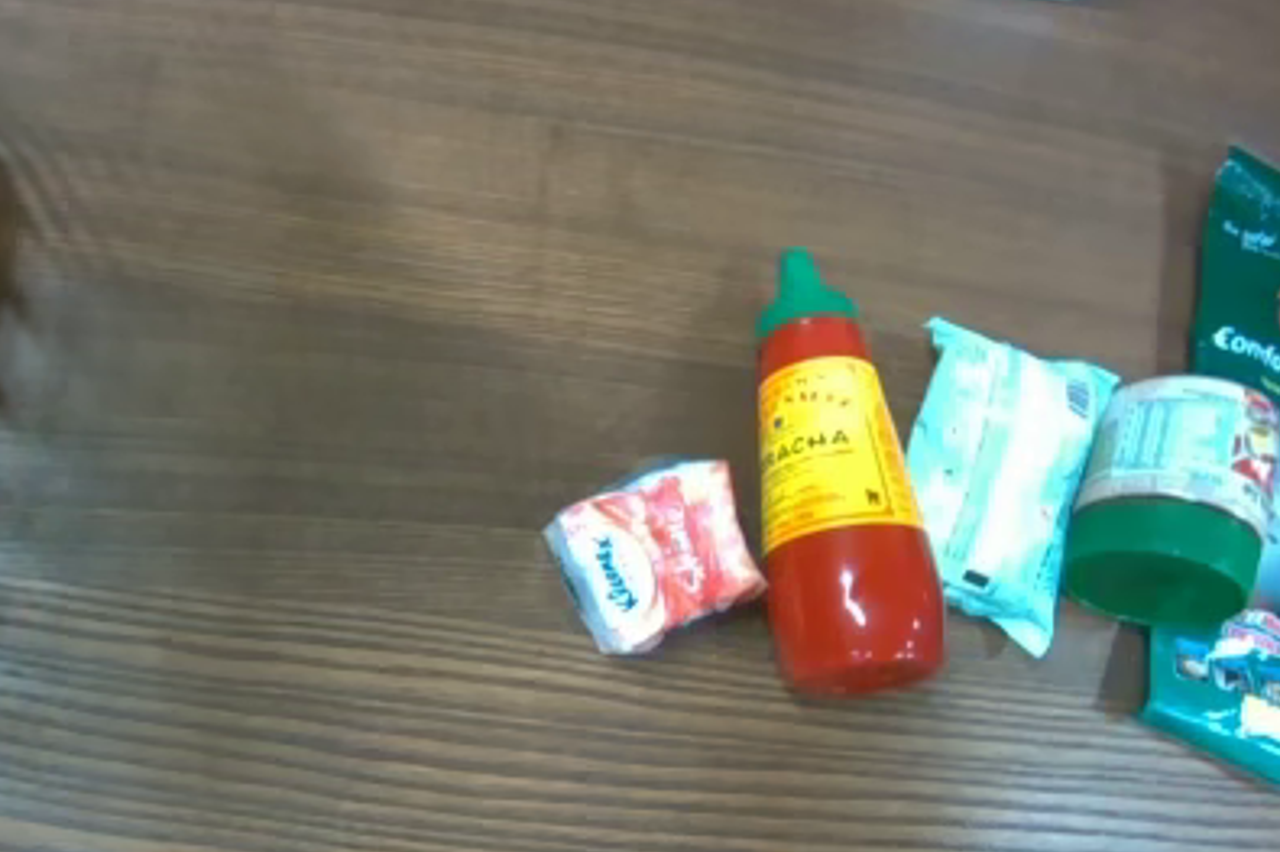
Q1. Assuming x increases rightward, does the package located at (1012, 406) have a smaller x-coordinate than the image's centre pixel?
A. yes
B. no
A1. B

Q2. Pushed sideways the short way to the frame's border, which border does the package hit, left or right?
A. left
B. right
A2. B

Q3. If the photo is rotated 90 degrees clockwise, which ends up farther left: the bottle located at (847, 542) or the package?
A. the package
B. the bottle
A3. B

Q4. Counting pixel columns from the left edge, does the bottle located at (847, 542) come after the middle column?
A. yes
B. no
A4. A

